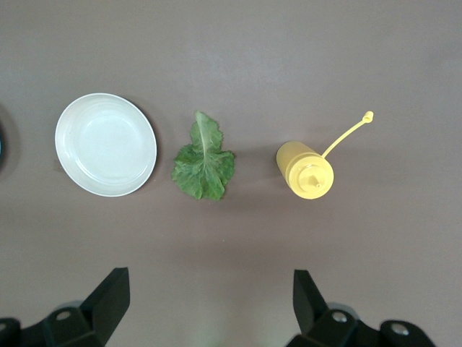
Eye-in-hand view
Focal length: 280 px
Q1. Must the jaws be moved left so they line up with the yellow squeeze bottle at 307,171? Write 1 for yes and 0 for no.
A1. 0

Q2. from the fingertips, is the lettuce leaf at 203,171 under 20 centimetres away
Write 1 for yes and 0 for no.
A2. 0

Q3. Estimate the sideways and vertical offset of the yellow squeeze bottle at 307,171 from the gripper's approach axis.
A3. 11.3 centimetres right; 3.9 centimetres up

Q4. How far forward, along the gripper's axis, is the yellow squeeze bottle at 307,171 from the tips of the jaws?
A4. 21.6 centimetres

